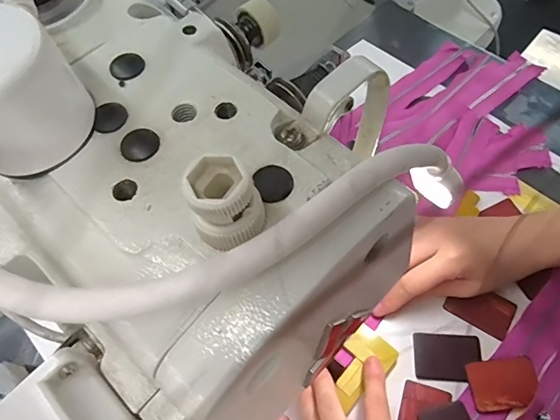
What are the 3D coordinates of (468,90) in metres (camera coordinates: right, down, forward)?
(0.195, -0.124, 0.449)

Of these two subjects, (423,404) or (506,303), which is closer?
(423,404)

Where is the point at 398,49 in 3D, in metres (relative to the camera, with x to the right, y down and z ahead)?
(0.137, -0.187, 0.506)

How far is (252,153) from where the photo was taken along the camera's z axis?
134mm

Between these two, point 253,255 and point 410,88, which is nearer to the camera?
point 253,255

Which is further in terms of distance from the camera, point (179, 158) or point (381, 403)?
point (381, 403)

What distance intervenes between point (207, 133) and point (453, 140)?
346mm

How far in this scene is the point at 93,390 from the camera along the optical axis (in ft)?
0.412

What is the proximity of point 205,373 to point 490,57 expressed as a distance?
0.489 metres

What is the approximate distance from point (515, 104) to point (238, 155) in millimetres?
423

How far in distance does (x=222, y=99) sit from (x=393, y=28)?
44.7cm

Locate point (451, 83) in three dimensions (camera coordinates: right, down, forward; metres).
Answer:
(0.186, -0.137, 0.470)

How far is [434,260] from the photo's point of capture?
0.331 metres

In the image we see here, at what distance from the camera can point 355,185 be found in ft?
0.390

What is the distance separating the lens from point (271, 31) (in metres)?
0.190

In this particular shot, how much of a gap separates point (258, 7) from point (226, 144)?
0.272 ft

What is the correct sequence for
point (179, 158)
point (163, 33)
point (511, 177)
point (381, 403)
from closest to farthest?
point (179, 158) → point (163, 33) → point (381, 403) → point (511, 177)

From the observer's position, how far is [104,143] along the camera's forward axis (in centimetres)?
14.0

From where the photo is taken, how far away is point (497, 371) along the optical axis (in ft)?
1.096

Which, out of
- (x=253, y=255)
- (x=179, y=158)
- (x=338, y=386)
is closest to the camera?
(x=253, y=255)

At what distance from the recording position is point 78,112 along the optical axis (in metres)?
0.139

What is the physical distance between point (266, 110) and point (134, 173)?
0.046 m

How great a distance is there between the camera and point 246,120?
14.1 centimetres
